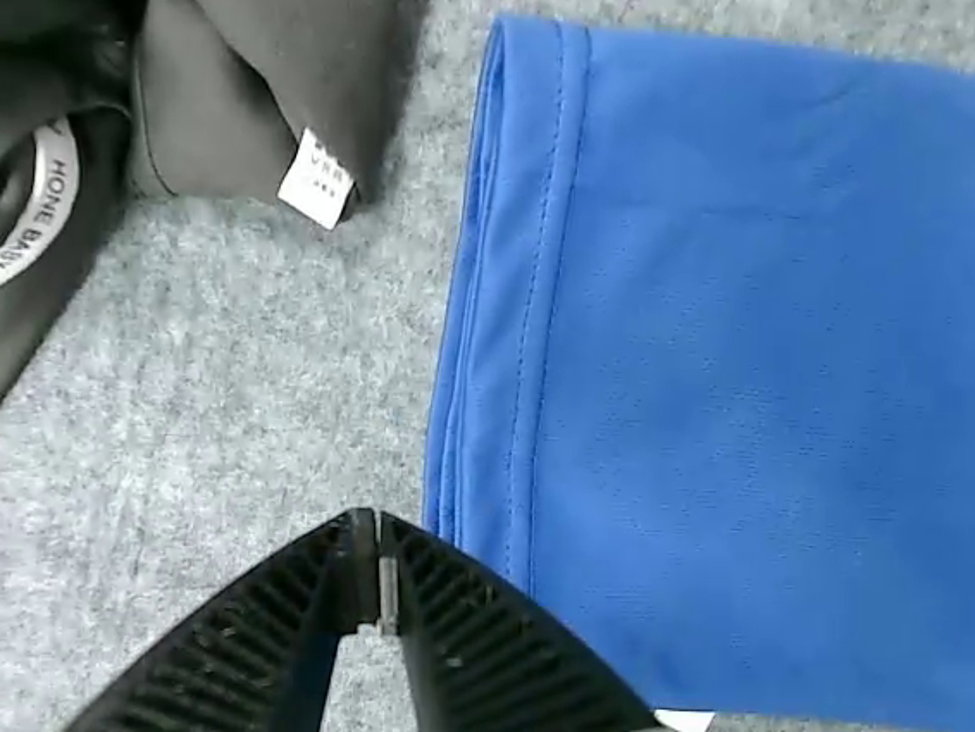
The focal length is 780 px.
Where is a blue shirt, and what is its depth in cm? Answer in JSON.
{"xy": [738, 345], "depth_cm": 18.2}
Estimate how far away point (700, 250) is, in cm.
17.8
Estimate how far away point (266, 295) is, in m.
0.19
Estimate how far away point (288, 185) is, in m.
0.16
